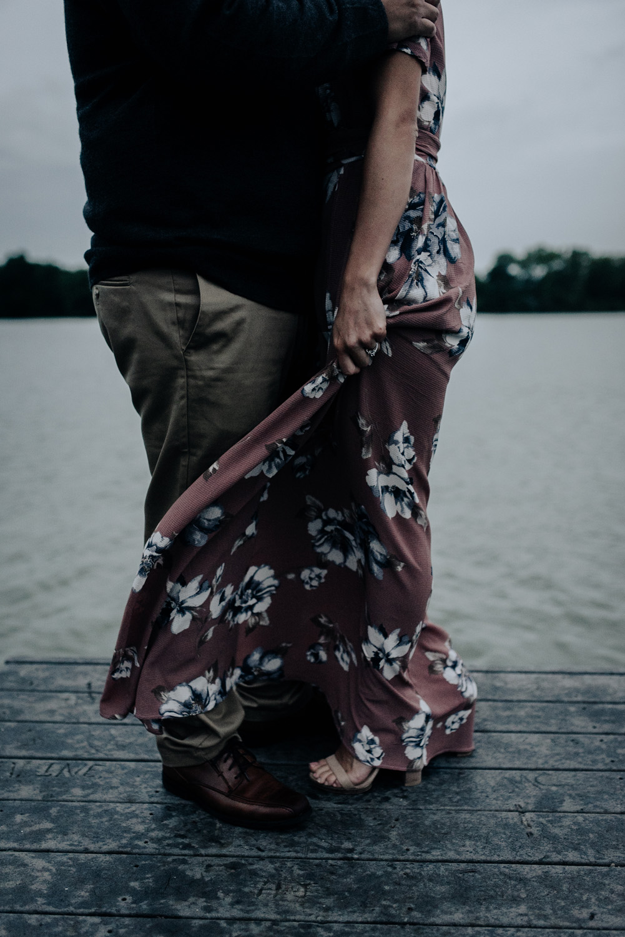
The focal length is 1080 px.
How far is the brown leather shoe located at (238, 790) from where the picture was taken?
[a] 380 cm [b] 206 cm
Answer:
[b] 206 cm
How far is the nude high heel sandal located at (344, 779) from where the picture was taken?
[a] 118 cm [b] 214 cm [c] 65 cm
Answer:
[b] 214 cm
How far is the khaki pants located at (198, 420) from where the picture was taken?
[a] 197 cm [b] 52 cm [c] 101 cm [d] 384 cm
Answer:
[a] 197 cm
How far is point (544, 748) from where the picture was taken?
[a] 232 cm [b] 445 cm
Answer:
[a] 232 cm
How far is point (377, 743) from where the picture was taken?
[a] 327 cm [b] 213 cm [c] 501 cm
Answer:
[b] 213 cm
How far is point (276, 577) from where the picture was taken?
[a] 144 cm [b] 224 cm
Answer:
[b] 224 cm
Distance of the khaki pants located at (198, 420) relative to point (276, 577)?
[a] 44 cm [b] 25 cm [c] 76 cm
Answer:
[a] 44 cm
